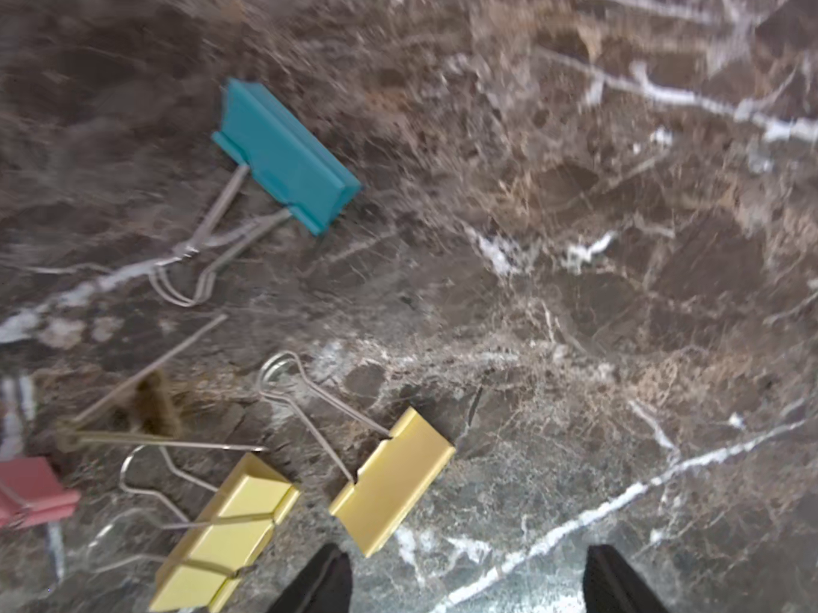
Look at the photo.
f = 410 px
How much further along its pointing direction must the tool tip go to reach the level of the yellow binder clip at <378, 496>? Give it in cm. Return JSON. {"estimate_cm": 5.5}
Which direction, left or right, aligns the end effector with the yellow binder clip at <378, 496>? Return JSON. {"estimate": "left"}
